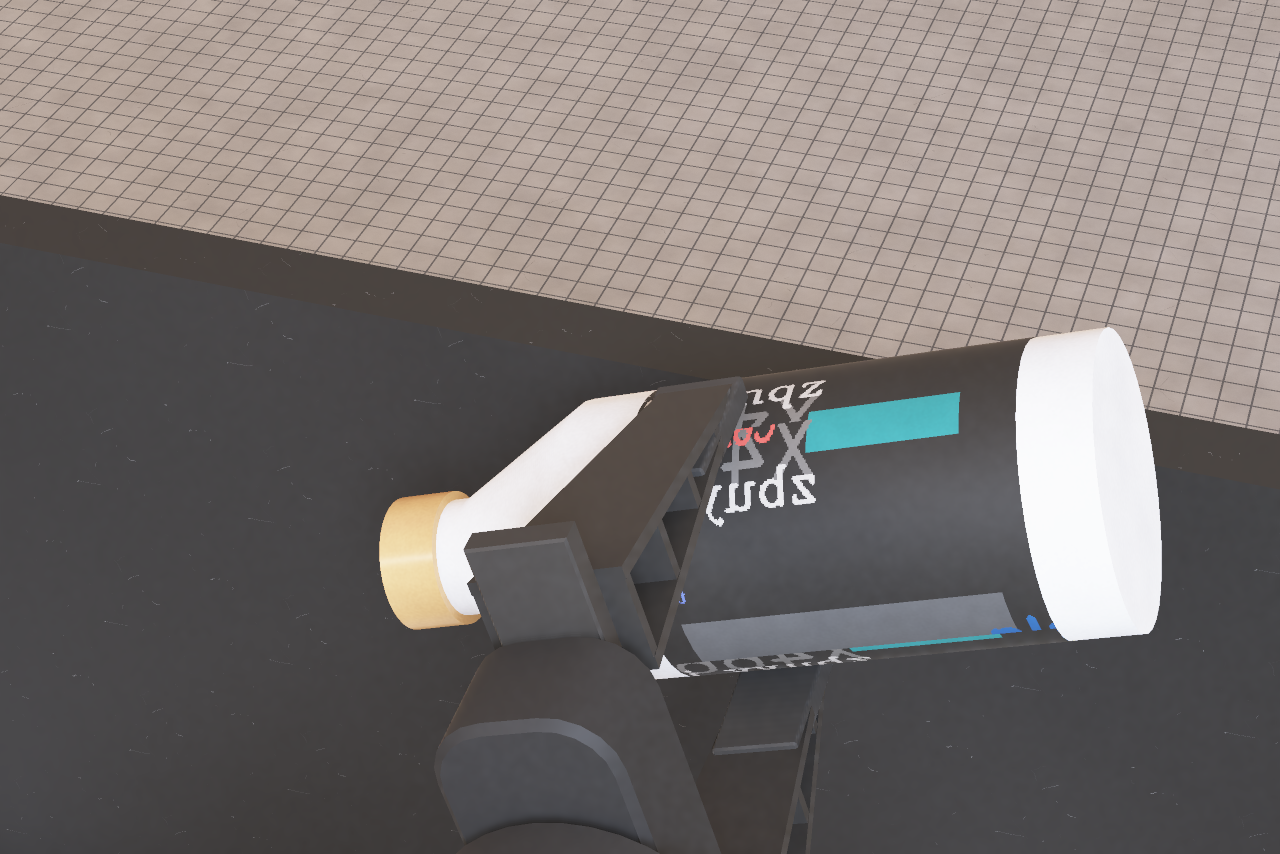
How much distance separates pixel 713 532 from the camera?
49.9 cm

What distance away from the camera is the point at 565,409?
0.602m

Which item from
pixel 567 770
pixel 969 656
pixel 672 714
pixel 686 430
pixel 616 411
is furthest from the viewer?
pixel 672 714

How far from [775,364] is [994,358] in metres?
0.101

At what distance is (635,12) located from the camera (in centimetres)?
294.8

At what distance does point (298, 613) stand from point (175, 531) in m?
0.040

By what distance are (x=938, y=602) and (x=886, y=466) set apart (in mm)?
29

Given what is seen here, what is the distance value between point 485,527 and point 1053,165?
220.8cm

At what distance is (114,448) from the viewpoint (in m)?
0.663

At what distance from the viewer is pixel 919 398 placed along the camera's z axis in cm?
49.1

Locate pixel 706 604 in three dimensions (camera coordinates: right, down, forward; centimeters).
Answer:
(1.4, 3.6, 50.3)

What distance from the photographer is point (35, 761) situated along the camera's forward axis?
2.487ft

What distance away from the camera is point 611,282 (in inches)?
98.44

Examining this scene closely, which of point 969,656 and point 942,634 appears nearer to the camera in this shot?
point 942,634

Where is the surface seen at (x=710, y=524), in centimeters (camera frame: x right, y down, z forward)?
(1.4, 2.0, 49.9)

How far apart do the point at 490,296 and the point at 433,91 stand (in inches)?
87.91

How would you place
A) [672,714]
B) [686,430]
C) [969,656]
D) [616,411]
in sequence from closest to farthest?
1. [686,430]
2. [616,411]
3. [969,656]
4. [672,714]

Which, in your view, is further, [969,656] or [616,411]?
[969,656]

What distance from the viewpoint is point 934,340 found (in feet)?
7.923

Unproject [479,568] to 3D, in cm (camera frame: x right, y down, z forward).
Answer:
(-2.7, 2.4, 42.2)

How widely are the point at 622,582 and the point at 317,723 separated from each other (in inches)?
11.79

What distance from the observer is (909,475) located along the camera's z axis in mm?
484
